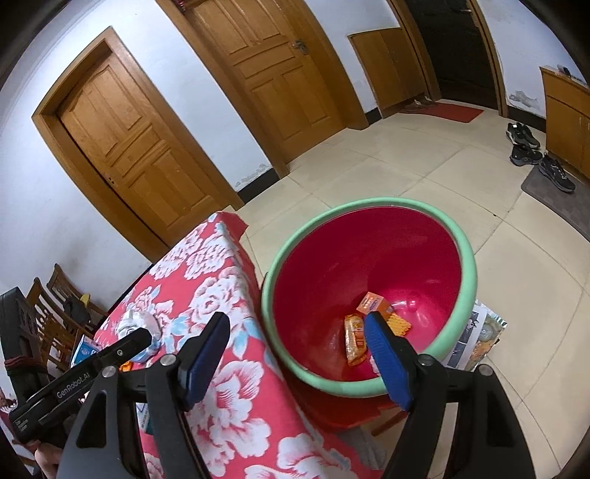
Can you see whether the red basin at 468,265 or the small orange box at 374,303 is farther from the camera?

the small orange box

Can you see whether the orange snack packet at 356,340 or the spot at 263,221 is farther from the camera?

the spot at 263,221

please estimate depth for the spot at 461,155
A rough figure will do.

98 centimetres

